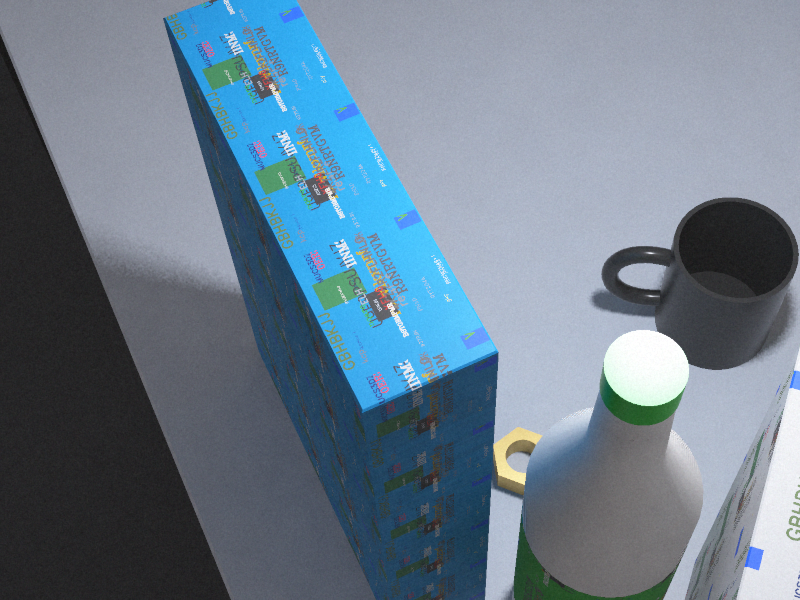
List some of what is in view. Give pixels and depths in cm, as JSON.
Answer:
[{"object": "mug", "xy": [723, 264], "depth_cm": 82.7}]

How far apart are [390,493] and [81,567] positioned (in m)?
1.229

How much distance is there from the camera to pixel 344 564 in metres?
0.758

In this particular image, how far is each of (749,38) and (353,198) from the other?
1.684 ft

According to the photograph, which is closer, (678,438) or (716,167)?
(678,438)

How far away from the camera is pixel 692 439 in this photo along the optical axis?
78.7 centimetres

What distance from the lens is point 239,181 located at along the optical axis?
0.536 m

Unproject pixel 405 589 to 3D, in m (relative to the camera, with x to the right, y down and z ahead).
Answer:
(0.003, 0.142, 0.659)

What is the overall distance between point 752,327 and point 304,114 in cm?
34.5

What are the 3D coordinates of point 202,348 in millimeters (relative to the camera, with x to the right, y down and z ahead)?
(-122, 30, 829)

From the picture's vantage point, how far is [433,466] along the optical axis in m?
0.540

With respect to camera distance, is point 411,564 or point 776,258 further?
point 776,258

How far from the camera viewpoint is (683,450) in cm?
55.9

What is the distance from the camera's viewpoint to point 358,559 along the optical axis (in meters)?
0.749

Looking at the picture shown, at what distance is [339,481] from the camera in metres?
0.662

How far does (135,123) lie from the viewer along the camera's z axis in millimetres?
915

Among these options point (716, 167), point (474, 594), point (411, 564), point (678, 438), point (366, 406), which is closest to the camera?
point (366, 406)

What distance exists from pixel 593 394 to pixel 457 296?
0.334 meters
